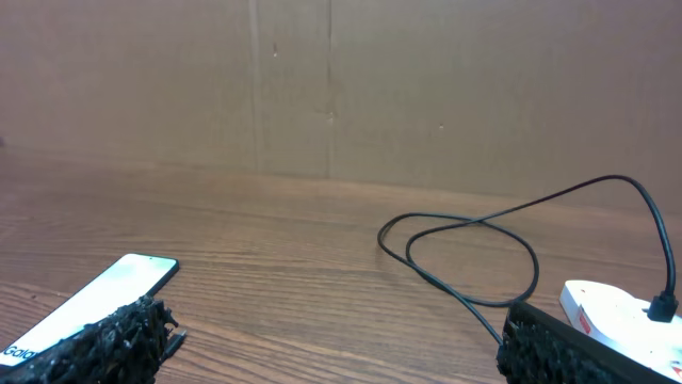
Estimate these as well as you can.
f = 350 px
1. How far is the socket @ 630,314 in front of your fingers, counting only the gripper's forward direction?
15.3 cm.
2. In the left-right direction, how far is the phone @ 91,304 from the fingers?
Left: 24.9 cm.
3. How far does the socket @ 630,314 sit to either side of the jaws?
Right: 24.9 cm.
4. Along the gripper's pointing direction, how far is the fingertip plane from the phone @ 91,304?
19.2 cm.
